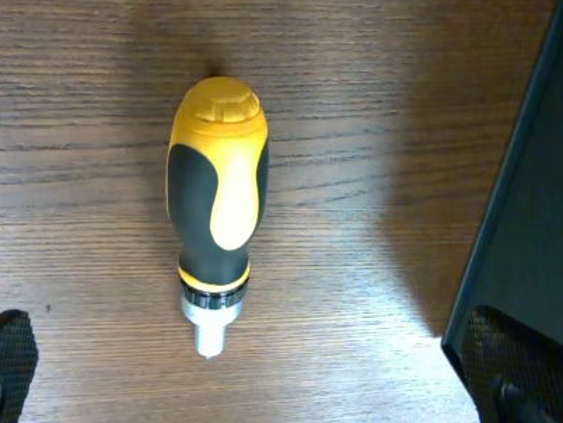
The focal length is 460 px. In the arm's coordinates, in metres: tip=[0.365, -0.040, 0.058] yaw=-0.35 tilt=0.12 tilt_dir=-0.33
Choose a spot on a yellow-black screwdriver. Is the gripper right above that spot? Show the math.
Yellow-black screwdriver: pixel (217, 157)
Spot straight below the gripper: (233, 229)
Offset right in the image ≈ -0.004 m
Offset up in the image ≈ 0.023 m
Image right, in the arm's axes = (cos(yaw), sin(yaw)) = (cos(-0.35), sin(-0.35)) = (0.939, -0.343)
Image up, in the arm's axes = (-sin(yaw), cos(yaw)) = (0.343, 0.939)
Move = offset right × image right + offset up × image up = -0.004 × (0.939, -0.343) + 0.023 × (0.343, 0.939) = (0.004, 0.023) m
Target = tip + move = (0.365, -0.040) + (0.004, 0.023) = (0.369, -0.017) m
Length of the move = √(0.004² + 0.023²) = 0.023 m
Lined up (within 0.02 m)? 0.023 ≥ 0.02, so no
